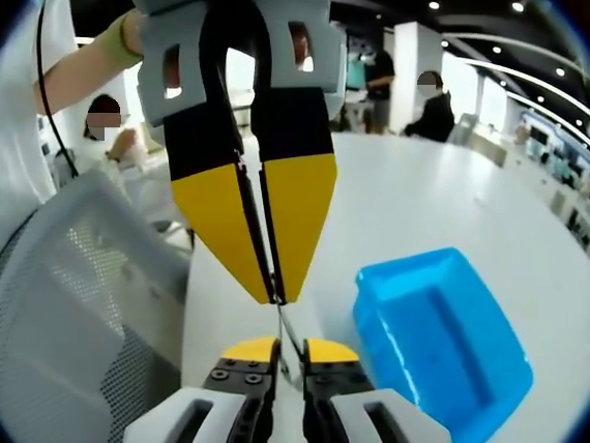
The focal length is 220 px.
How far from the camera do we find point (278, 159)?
0.06m

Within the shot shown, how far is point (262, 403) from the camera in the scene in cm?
5.1

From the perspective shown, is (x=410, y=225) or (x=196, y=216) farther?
(x=410, y=225)

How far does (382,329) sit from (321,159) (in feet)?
0.43

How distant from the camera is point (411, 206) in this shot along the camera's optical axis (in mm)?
350

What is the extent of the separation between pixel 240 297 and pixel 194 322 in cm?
5.4

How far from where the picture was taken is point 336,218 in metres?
0.32

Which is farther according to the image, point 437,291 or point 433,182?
point 433,182

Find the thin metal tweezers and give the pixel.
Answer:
(284, 325)

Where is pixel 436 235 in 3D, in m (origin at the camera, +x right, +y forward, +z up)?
(0.217, 0.288, -0.019)

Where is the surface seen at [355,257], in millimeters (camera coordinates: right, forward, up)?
(72, 253, -42)

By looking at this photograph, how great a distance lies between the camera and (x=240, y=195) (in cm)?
6.3

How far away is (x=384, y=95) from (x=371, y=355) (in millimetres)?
2603

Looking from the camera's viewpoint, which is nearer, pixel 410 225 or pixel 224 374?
pixel 224 374

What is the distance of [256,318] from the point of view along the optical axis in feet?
0.62

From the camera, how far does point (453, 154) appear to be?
67.6 centimetres

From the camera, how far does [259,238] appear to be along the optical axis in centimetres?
7.2

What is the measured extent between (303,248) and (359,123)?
2.60 metres
